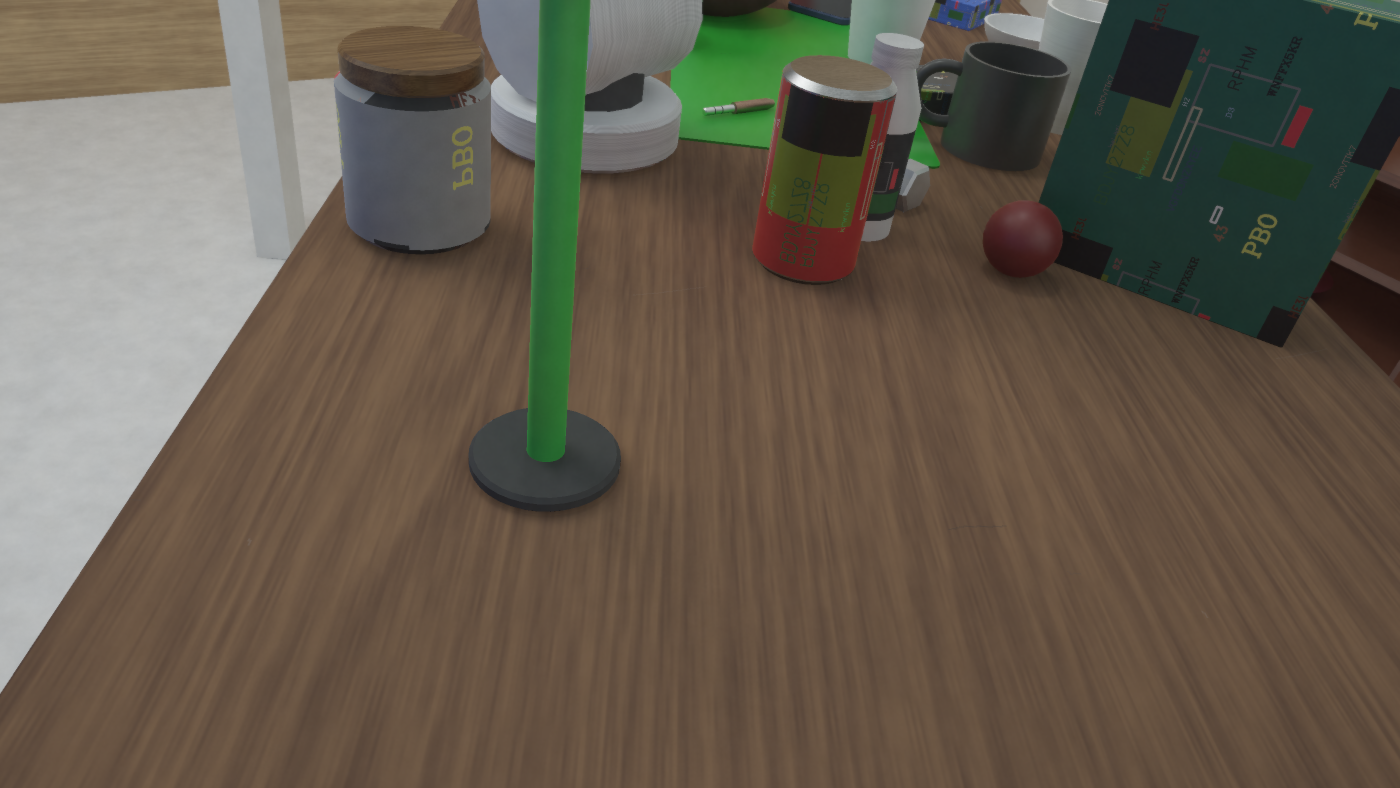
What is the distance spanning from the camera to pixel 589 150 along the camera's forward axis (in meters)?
0.692

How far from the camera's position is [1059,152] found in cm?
65.1

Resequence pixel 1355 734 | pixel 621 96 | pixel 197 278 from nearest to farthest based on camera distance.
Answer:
pixel 1355 734 → pixel 621 96 → pixel 197 278

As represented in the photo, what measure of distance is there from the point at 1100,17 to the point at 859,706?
2.476ft

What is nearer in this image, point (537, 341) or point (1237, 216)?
point (537, 341)

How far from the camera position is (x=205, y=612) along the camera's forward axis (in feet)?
1.197

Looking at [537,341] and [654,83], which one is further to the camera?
[654,83]

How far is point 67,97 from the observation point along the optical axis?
2683 millimetres

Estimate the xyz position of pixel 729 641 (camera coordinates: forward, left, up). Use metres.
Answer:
(0.384, -0.011, -0.094)

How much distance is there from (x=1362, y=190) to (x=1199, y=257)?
9.3cm

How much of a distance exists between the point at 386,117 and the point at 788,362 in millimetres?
251

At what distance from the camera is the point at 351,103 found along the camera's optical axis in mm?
539

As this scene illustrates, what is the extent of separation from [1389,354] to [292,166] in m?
2.040

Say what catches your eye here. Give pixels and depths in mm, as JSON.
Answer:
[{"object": "jar", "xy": [414, 138], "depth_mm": 542}, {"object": "can", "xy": [822, 167], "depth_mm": 570}]

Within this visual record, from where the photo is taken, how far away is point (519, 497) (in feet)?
1.390

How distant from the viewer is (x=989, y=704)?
37.5 cm

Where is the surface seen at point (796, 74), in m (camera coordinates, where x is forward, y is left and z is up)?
(0.559, -0.054, 0.178)

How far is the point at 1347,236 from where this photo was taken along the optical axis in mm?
1567
